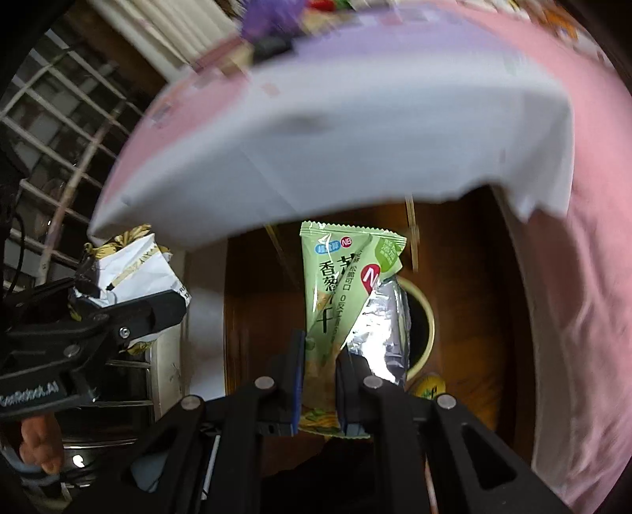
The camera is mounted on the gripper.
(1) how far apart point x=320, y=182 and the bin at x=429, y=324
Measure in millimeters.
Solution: 381 millimeters
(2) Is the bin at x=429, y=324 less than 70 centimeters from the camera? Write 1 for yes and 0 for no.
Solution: 1
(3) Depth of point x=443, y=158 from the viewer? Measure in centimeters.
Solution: 18.8 centimeters
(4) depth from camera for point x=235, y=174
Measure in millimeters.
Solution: 203 millimeters
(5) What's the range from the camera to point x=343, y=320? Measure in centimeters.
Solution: 10.9 centimeters
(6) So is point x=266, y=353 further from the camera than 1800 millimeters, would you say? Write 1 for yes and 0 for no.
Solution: 0
